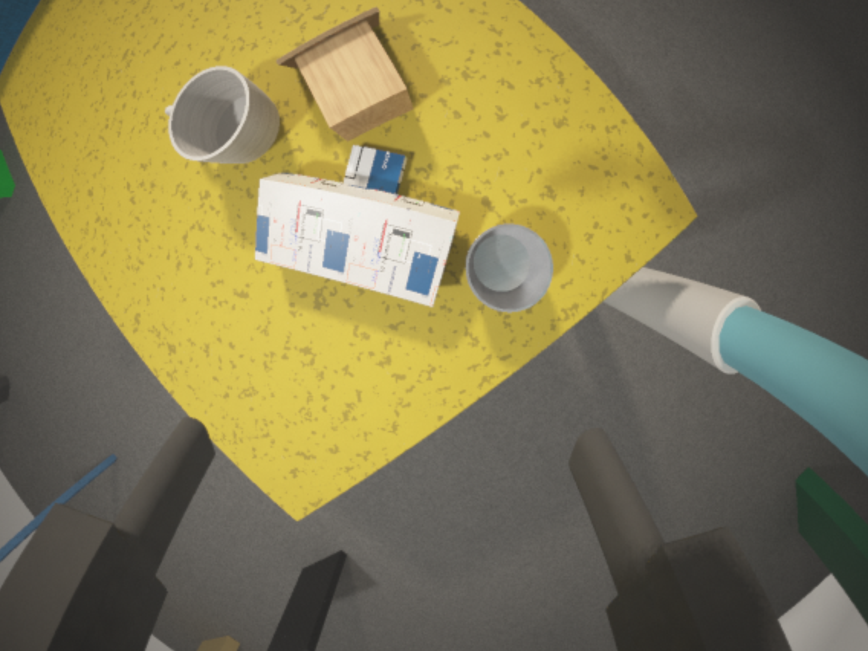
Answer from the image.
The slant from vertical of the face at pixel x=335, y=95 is 90°.
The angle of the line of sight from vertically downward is 15°.
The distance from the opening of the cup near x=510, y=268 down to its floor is 2.0 inches.
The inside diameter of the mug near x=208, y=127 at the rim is 3.3 inches.
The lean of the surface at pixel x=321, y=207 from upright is 75°.
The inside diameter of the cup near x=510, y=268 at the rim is 2.6 inches.
